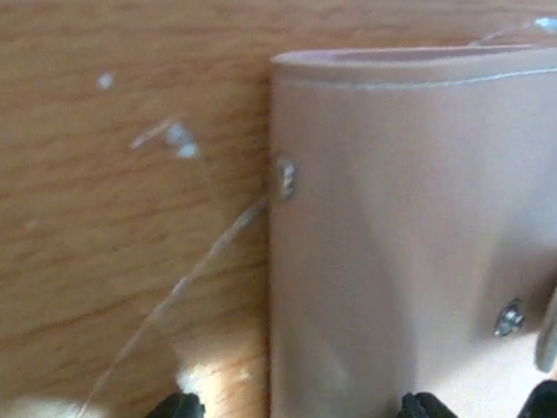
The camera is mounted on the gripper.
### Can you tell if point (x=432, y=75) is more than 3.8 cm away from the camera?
Yes

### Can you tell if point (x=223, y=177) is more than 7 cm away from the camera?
Yes

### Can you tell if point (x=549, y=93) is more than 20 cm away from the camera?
No

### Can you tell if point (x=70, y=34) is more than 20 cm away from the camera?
No

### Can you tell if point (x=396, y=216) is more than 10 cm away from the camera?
No

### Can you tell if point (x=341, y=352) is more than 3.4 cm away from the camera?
Yes

